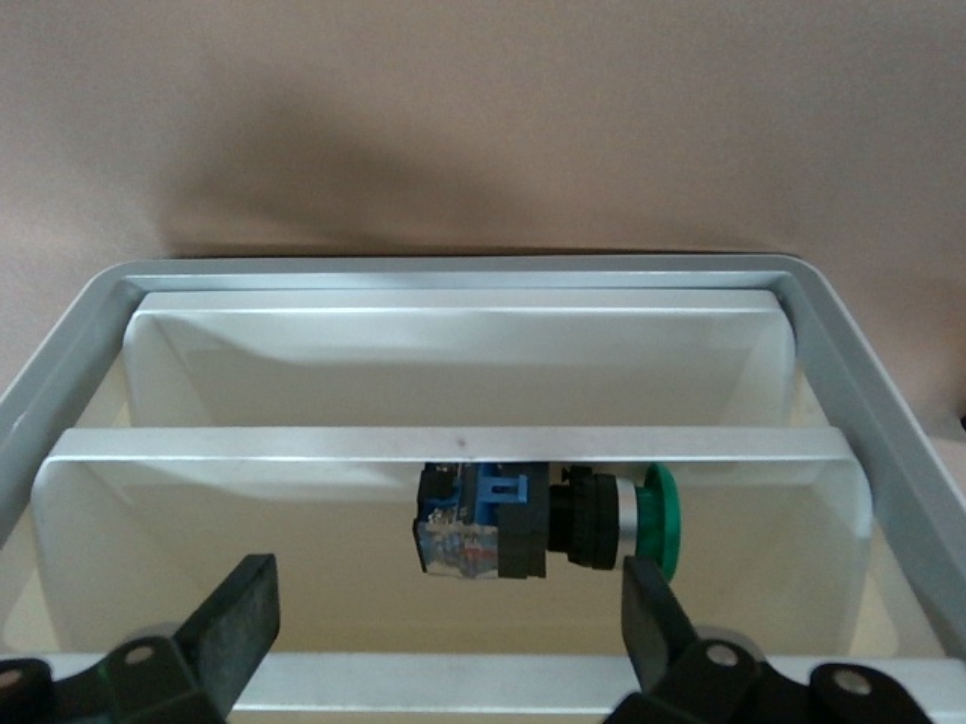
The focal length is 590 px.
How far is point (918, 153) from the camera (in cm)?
19.7
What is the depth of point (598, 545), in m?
0.17
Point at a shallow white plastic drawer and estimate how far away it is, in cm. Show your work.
Location: (455, 362)
Edge pixels: (123, 360), (793, 357)
Apparent span = sqrt((793 - 123)**2 + (360 - 357)**2) = 670 px
Actual span ~ 25.5 cm
Depth = focal length * actual span / apparent span = 590 * 25.5 / 670 = 22.5 cm
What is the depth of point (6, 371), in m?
0.31
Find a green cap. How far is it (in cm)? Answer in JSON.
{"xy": [658, 521], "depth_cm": 17.1}
